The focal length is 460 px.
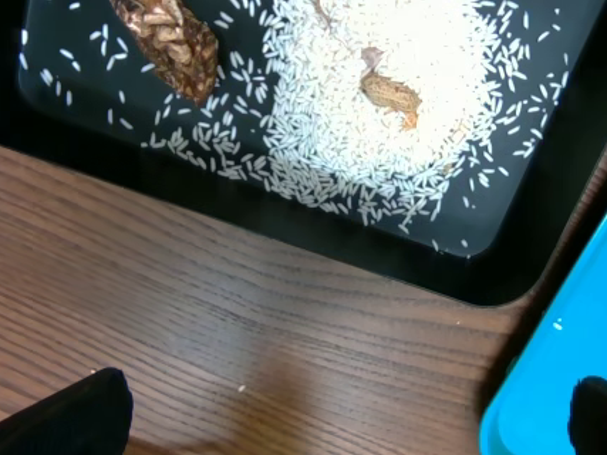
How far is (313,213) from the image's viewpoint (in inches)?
9.13

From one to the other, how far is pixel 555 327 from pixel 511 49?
5.88 inches

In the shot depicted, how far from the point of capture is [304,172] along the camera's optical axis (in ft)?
0.755

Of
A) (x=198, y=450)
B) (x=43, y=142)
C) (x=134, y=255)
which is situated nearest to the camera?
(x=43, y=142)

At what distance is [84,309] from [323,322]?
13.2 cm

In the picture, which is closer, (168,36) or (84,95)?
(168,36)

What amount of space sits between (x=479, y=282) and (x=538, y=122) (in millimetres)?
83

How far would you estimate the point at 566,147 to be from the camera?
0.198 metres

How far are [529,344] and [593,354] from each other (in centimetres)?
4.8

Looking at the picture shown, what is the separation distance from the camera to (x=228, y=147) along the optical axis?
0.230m

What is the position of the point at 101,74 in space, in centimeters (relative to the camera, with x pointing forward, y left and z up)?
(22.7, 9.4, 7.1)

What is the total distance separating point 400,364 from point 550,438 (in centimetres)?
10.6

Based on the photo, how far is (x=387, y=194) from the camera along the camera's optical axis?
22.9 centimetres

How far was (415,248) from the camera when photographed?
0.234 metres

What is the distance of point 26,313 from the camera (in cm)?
27.1

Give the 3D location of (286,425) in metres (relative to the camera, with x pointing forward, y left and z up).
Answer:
(0.278, 0.010, -0.119)

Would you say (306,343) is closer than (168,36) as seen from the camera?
No

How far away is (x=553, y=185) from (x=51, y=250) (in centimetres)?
25.6

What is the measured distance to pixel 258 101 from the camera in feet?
0.730

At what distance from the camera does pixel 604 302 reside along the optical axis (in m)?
0.235

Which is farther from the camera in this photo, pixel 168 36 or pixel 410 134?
pixel 410 134

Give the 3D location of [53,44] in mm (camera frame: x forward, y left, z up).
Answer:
(225, 114, 84)

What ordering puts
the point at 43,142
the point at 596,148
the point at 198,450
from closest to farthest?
the point at 596,148 < the point at 43,142 < the point at 198,450
